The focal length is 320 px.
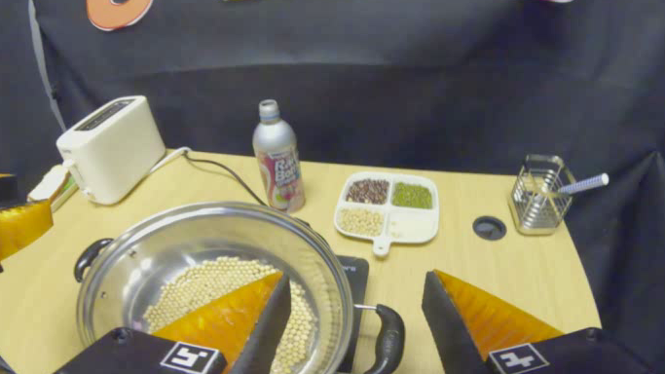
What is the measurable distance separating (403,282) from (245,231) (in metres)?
0.200

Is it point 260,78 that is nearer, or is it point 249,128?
point 260,78

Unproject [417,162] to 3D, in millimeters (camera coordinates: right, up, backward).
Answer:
(187, 61, -670)

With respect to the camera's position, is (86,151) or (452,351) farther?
(86,151)

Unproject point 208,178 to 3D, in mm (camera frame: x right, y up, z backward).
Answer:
(-252, 15, -602)

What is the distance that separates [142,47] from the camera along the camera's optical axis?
608 mm

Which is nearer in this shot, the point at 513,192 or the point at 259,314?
the point at 259,314

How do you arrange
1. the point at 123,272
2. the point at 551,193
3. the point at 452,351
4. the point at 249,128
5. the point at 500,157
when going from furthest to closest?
the point at 249,128, the point at 500,157, the point at 551,193, the point at 123,272, the point at 452,351

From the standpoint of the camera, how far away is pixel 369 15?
48.6 cm

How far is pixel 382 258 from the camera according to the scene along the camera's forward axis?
1.315ft

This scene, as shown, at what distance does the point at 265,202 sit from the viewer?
1.739 ft

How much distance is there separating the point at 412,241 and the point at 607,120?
1.689 ft

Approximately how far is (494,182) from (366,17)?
0.411 m

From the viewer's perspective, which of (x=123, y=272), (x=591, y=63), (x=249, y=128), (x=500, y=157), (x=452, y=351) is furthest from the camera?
(x=249, y=128)

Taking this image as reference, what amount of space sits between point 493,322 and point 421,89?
0.547m

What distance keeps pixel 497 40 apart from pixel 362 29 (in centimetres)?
25.2

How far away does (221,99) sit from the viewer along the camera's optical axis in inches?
26.50

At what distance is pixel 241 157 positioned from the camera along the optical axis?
25.77 inches

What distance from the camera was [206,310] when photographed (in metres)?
0.113

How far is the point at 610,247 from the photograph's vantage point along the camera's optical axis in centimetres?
61.1

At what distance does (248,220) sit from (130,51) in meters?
0.695

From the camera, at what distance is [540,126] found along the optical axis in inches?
20.52

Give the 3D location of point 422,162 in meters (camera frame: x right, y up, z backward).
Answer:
(0.197, 0.060, -0.667)
